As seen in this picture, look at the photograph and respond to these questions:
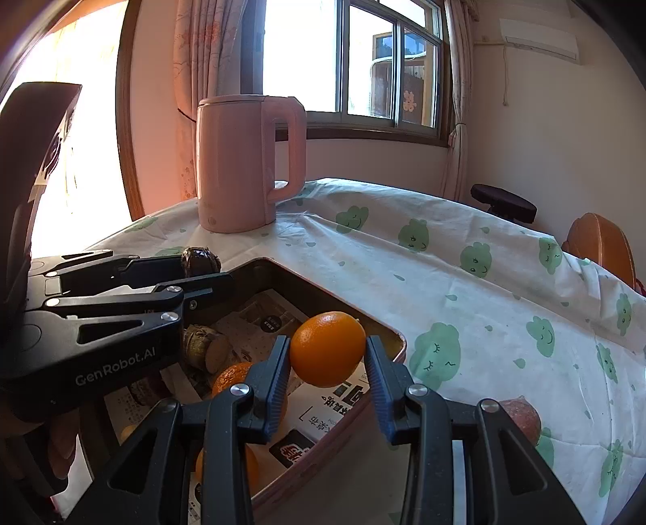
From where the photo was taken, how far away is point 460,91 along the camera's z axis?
55.13 inches

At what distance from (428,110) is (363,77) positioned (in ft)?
2.668

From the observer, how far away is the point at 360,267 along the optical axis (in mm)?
277

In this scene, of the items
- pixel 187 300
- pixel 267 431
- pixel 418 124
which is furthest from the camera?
pixel 418 124

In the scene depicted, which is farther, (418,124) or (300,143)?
(418,124)

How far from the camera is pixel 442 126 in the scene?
1.702 metres

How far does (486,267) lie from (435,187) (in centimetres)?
201.4

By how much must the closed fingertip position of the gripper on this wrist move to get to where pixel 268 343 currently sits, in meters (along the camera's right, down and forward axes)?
(-0.048, 0.016, 0.063)

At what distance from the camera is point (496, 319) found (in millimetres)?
213

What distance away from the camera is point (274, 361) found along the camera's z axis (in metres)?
0.093

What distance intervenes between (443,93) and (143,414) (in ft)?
8.174

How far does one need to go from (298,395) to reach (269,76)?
1.304 metres

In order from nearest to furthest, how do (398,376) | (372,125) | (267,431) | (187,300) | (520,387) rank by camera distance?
(267,431)
(398,376)
(187,300)
(520,387)
(372,125)

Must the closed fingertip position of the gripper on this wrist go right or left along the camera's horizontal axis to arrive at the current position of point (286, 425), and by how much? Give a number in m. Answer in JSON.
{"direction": "left", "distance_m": 0.026}

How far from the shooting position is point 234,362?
17.4 centimetres

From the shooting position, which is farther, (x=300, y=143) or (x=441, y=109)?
(x=441, y=109)

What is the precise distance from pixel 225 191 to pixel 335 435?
13.67 inches

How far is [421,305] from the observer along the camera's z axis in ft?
0.753

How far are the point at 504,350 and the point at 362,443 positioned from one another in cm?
15.6

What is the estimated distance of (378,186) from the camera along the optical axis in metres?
0.383

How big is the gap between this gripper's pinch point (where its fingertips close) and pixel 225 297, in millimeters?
67

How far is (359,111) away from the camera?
1302 millimetres

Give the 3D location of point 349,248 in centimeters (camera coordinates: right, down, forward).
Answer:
(2.9, -3.8, 31.0)

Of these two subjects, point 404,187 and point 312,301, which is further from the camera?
point 404,187

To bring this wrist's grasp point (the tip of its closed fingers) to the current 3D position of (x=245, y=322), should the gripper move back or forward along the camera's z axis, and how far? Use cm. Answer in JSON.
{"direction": "forward", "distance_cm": 8.0}

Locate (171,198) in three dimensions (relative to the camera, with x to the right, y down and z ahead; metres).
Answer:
(-0.648, -0.333, 0.855)

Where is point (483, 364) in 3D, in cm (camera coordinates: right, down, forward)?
(13.2, 7.2, 16.8)
